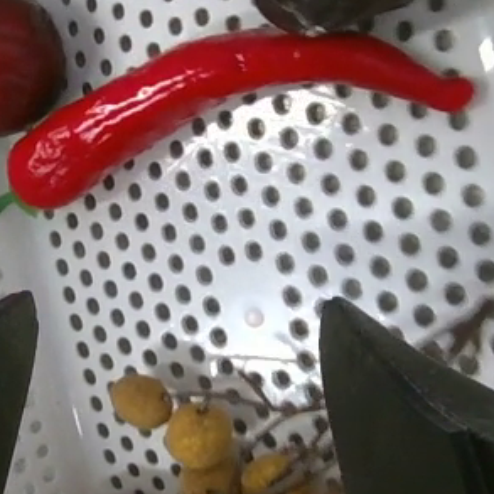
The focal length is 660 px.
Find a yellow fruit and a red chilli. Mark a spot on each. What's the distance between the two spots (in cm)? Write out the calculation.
Yellow fruit: at (140, 400), depth ≈ 23.8 cm
Red chilli: at (91, 135), depth ≈ 22.4 cm
Gap in the image plane ≈ 9.4 cm
Depth gap = 23.8 - 22.4 = 1.4 cm
Total distance = sqrt(gap in the image plane^2 + depth gap^2) = sqrt(9.4^2 + 1.4^2) = 9.5 cm
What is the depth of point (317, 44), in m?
0.194
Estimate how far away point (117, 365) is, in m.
0.271
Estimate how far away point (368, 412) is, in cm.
10.3
